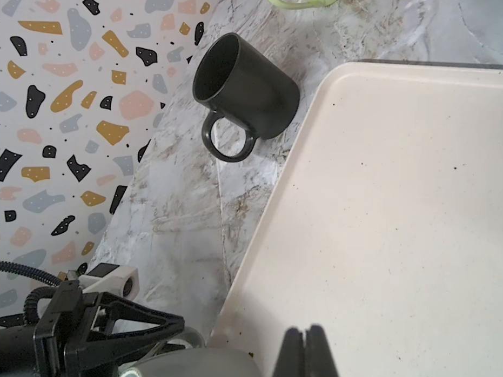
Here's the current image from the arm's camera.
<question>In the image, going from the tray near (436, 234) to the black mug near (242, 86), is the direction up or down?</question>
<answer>up</answer>
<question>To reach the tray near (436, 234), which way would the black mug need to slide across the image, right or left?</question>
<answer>right</answer>
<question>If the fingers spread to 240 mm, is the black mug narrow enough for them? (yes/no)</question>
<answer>Yes.</answer>
